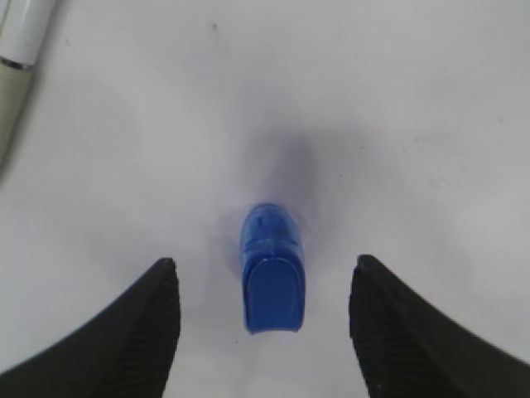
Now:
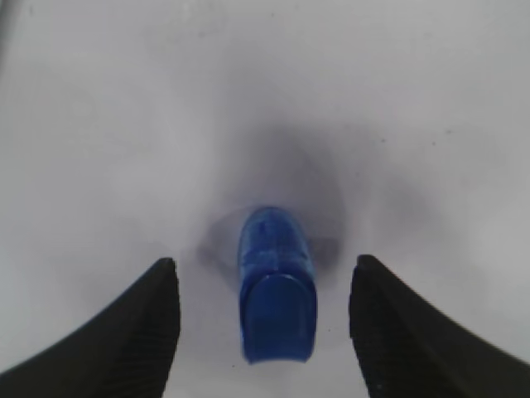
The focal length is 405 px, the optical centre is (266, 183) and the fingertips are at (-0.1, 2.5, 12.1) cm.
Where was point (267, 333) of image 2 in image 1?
[265, 307]
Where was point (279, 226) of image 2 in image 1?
[274, 220]
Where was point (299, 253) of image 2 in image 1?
[291, 240]
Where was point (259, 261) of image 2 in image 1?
[258, 248]
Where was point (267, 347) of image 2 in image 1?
[266, 318]
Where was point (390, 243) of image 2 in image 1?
[373, 232]
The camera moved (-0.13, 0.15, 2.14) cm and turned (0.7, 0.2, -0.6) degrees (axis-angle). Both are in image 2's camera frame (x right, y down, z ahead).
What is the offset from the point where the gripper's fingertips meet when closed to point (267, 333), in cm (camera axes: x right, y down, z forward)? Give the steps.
Match in image 1: (265, 307)
Lens distortion: small
With the camera's turn undone = (265, 307) rotated by (-0.7, -0.2, 0.6) degrees = (262, 312)
Parallax in y = 312 - 333 = -21 px
Pixels from centre = 312 - 183 = 129 px
Depth = (focal length * move down - pixels from centre * move ahead) / parallax = (405 * 0.15 - 129 * 2.14) / (-21) = (60.75 - 276.06) / (-21) = -215.31 / (-21) = 10.3 cm
Right of the camera = (x - centre x) * depth / focal length = (267 - 266) * 10.3 / 405 = 0.0 cm
Down from the camera = (y - centre y) * depth / focal length = (333 - 183) * 10.3 / 405 = 3.8 cm
Offset = (right, down, depth) - fingertips = (0.0, 3.8, 10.3) - (-0.1, 2.5, 12.1) = (0.1, 1.3, -1.8) cm
Between the fingers? yes
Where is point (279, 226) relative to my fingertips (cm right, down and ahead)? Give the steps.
Match in image 1: (274, 220)
Lens distortion: small
With the camera's turn undone = (274, 220) rotated by (-0.7, -0.2, 0.6) degrees = (272, 225)
Parallax in x = 272 - 279 = -7 px, too small to triangulate
Estimated depth ~ 11.2 cm
Right of the camera = (x - centre x) * depth / focal length = (279 - 266) * 11.2 / 405 = 0.4 cm
Down from the camera = (y - centre y) * depth / focal length = (226 - 183) * 11.2 / 405 = 1.2 cm
Offset = (right, down, depth) - fingertips = (0.4, 1.2, 11.2) - (-0.1, 2.5, 12.1) = (0.5, -1.3, -0.9) cm
Between the fingers? maybe
